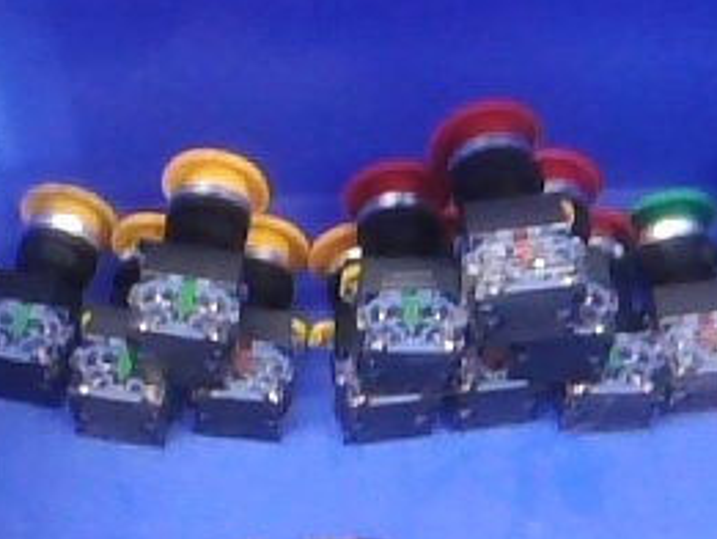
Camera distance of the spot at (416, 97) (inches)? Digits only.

19.5

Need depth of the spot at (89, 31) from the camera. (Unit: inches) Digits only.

18.3

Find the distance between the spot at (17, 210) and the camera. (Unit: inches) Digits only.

19.8

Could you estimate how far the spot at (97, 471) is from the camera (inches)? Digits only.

18.0

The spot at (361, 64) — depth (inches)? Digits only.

19.0

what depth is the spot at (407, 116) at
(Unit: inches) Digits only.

19.7

